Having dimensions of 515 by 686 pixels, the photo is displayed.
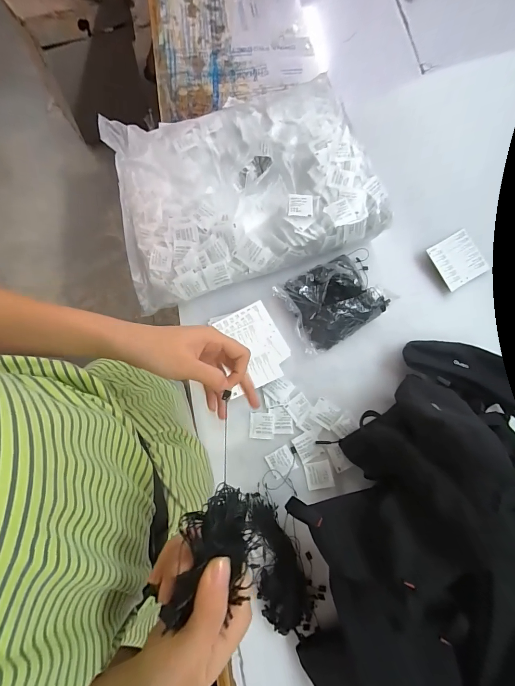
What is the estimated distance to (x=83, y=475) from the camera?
0.683ft

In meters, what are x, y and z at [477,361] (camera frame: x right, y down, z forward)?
(0.362, 0.030, 0.529)

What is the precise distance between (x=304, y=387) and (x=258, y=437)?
11.2 cm

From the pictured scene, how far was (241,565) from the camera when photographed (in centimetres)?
19.5

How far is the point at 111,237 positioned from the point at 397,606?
167.0 centimetres

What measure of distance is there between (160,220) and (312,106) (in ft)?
1.165

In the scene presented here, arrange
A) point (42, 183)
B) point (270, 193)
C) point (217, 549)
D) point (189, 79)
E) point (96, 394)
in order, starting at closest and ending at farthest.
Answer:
point (217, 549)
point (96, 394)
point (270, 193)
point (189, 79)
point (42, 183)

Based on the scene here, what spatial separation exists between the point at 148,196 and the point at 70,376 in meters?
0.375

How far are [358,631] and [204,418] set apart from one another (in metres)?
0.347

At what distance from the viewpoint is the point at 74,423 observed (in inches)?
8.66

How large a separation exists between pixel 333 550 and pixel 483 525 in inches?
6.55

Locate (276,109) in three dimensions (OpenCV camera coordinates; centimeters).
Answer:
(3.4, -42.3, 58.4)

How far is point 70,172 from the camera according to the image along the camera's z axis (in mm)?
1697

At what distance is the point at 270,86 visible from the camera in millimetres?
726

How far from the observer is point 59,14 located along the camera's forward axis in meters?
1.128

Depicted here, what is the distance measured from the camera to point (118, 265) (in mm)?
1550

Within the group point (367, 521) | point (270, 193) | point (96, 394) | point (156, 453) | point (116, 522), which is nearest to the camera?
point (116, 522)

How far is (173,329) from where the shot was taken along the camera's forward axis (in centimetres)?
30.2

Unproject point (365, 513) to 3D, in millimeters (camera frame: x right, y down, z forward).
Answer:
(132, 209, 396)

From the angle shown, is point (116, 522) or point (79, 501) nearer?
point (79, 501)

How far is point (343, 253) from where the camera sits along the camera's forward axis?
1.962 ft

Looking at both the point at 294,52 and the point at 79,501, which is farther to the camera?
the point at 294,52

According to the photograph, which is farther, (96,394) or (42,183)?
(42,183)
